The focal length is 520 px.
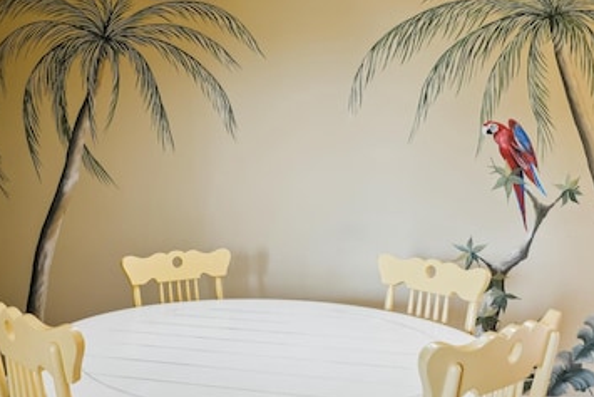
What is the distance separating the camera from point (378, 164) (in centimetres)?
303

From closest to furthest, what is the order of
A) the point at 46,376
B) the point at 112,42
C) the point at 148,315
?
the point at 46,376 < the point at 148,315 < the point at 112,42

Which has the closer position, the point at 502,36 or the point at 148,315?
the point at 148,315

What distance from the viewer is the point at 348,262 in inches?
119

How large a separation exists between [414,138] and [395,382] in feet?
6.09

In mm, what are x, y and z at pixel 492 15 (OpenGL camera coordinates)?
(1052, 1000, -3022)

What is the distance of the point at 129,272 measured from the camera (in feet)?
7.41

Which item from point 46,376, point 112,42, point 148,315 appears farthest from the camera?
point 112,42

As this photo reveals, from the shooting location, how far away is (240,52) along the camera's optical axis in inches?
117

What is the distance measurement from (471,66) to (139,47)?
187 cm

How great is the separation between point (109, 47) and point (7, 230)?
124 cm

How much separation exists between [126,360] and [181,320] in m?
0.48

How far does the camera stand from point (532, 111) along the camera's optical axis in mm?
3050

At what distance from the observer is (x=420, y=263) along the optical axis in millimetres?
2375

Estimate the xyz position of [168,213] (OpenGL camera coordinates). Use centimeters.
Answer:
(-76, -9, -299)

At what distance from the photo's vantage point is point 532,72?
3.04 meters

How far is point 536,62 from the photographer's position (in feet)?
9.97

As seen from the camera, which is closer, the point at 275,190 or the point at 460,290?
the point at 460,290

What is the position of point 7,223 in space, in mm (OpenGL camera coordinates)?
(-1729, -151, -2923)

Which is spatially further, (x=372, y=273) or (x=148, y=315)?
(x=372, y=273)

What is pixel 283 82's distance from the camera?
3.00m

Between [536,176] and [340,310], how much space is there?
4.99 feet

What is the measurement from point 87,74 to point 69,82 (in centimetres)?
12
